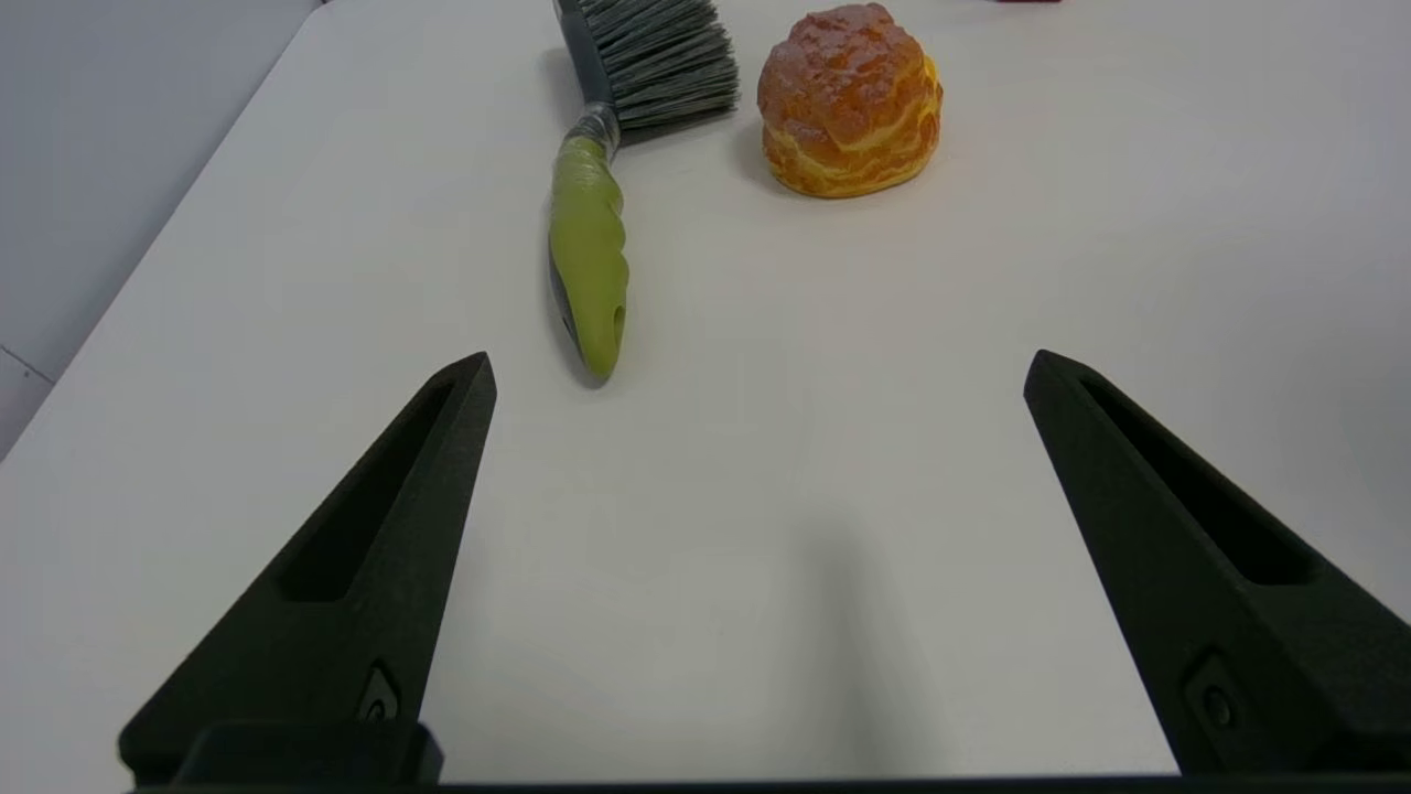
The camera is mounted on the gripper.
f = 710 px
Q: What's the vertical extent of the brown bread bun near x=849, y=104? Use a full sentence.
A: The brown bread bun near x=849, y=104 stands 6cm high.
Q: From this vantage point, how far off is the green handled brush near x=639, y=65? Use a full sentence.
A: The scene depth at the green handled brush near x=639, y=65 is 33cm.
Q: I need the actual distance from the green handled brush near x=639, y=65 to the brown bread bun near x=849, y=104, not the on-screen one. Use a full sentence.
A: The brown bread bun near x=849, y=104 lies at a distance from the green handled brush near x=639, y=65 of about 12cm.
